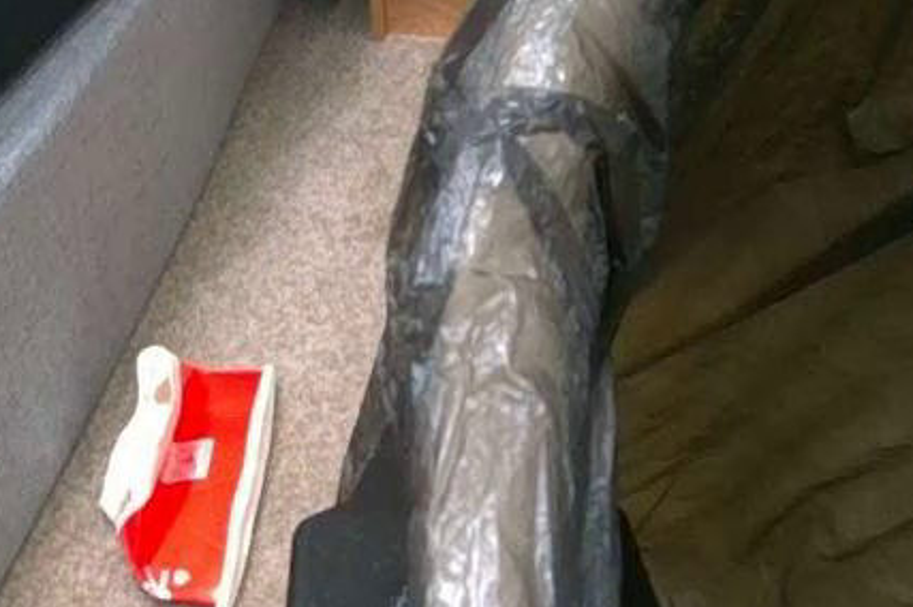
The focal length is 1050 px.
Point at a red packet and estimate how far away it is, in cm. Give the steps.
Location: (182, 490)
Endpoints: (159, 597), (207, 369)
Span in the image = √((207 − 159)² + (597 − 369)²) = 233 px
True span ≈ 14.0 cm
Depth = focal length × true span ÷ span in the image = 1050 × 14.0 ÷ 233 = 63.1 cm
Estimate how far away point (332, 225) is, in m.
0.847
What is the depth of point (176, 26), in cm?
79.2
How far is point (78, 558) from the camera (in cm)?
64.7
